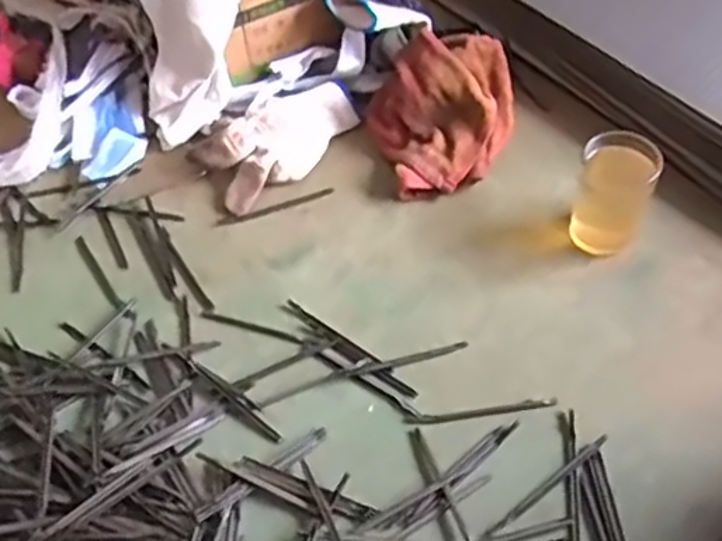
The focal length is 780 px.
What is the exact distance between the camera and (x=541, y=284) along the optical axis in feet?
2.01

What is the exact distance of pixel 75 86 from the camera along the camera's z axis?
0.76m

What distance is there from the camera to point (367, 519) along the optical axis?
50.0cm

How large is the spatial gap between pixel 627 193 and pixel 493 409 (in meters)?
0.19

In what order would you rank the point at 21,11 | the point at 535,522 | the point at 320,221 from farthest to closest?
the point at 21,11 → the point at 320,221 → the point at 535,522

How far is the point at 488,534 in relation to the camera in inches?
19.16

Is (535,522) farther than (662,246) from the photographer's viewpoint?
No

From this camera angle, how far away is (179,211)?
2.254 feet

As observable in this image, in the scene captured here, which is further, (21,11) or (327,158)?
(21,11)

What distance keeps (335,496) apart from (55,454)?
196mm

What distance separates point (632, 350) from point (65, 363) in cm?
41.9

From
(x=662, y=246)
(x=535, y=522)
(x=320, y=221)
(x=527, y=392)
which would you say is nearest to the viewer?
(x=535, y=522)

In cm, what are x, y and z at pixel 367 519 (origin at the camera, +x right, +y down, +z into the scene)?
(0.4, 16.0, 50.0)

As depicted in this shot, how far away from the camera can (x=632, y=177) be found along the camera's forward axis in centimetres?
57.7

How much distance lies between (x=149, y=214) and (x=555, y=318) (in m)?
0.36

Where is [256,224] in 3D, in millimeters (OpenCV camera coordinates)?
(-91, -40, 678)

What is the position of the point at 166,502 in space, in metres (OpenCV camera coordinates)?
(-0.129, 0.154, 0.514)

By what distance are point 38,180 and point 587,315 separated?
496 mm

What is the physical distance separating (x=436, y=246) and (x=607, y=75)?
0.23m

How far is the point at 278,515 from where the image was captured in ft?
1.66

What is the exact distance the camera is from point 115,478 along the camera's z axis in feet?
1.69

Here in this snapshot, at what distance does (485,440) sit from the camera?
1.734 ft

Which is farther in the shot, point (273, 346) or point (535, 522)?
point (273, 346)
